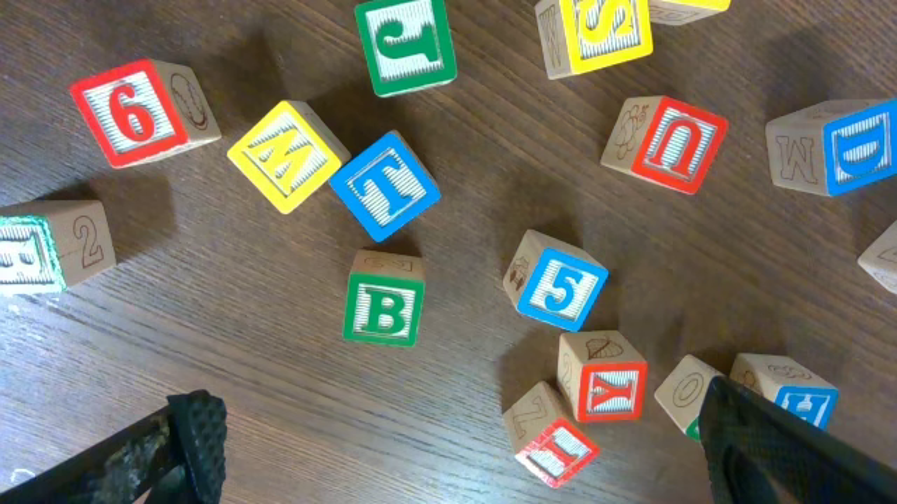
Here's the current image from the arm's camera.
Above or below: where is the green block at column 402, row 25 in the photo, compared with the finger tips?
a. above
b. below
a. above
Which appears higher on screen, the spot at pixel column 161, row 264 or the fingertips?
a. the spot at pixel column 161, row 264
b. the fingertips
a. the spot at pixel column 161, row 264
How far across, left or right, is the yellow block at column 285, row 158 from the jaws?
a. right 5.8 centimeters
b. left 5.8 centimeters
b. left 5.8 centimeters
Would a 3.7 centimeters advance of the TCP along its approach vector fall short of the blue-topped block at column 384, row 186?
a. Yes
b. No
a. Yes
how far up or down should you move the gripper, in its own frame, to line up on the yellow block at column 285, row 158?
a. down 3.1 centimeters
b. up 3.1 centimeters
b. up 3.1 centimeters
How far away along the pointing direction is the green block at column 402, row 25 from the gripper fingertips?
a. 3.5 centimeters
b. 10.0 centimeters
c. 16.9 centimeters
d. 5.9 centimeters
b. 10.0 centimeters
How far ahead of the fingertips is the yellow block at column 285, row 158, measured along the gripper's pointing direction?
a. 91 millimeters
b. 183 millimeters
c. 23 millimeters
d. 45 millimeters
a. 91 millimeters
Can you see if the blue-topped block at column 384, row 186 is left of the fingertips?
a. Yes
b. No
a. Yes
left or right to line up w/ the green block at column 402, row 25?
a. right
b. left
b. left
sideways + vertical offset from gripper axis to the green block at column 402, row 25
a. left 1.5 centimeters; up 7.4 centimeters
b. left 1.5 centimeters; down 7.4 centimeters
a. left 1.5 centimeters; up 7.4 centimeters
